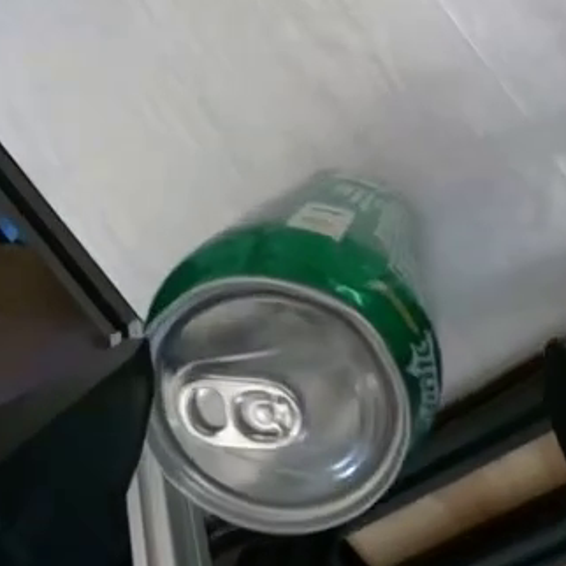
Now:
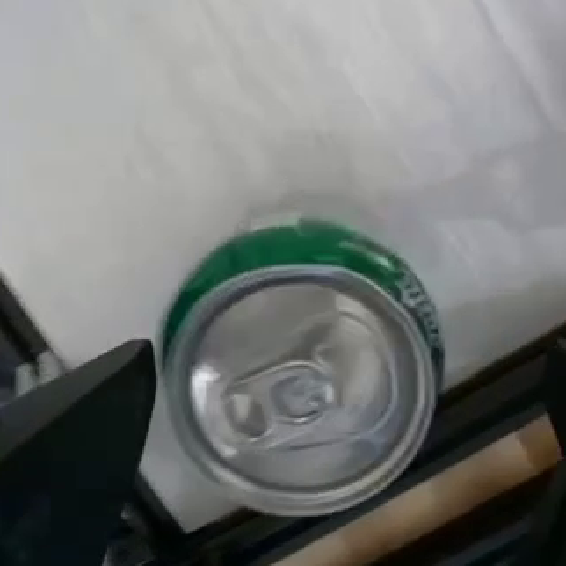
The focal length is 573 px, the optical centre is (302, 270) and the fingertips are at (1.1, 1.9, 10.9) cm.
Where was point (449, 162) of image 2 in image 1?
[560, 89]
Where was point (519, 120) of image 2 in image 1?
out of view
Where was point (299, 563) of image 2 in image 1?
[395, 524]
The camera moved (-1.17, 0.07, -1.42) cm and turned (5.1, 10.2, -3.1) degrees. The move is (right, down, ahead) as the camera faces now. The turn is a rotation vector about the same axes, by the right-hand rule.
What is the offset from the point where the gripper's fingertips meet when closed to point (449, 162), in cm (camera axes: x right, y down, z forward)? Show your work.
In image 1: (560, 89)
Lens distortion: small
Without the rotation = (560, 89) rotated by (-5.1, -10.2, 3.1) degrees = (448, 163)
Disparity in x = 448 - 449 = -1 px, too small to triangulate
Depth ≈ 22.2 cm
Right of the camera = (x - centre x) × depth / focal length = (449 - 302) × 22.2 / 573 = 5.7 cm
Down from the camera = (y - centre y) × depth / focal length = (162 - 270) × 22.2 / 573 = -4.2 cm
Offset = (right, down, depth) - fingertips = (5.7, -4.2, 22.2) - (1.1, 1.9, 10.9) = (4.6, -6.1, 11.3) cm
Between the fingers? no
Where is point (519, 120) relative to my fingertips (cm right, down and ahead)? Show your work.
In image 1: out of view, so can't triangulate
Depth ≈ 21.8 cm
Right of the camera = (x - centre x) × depth / focal length = (519 - 302) × 21.8 / 573 = 8.3 cm
Down from the camera = (y - centre y) × depth / focal length = (120 - 270) × 21.8 / 573 = -5.7 cm
Offset = (right, down, depth) - fingertips = (8.3, -5.7, 21.8) - (1.1, 1.9, 10.9) = (7.2, -7.6, 10.9) cm
Between the fingers? no
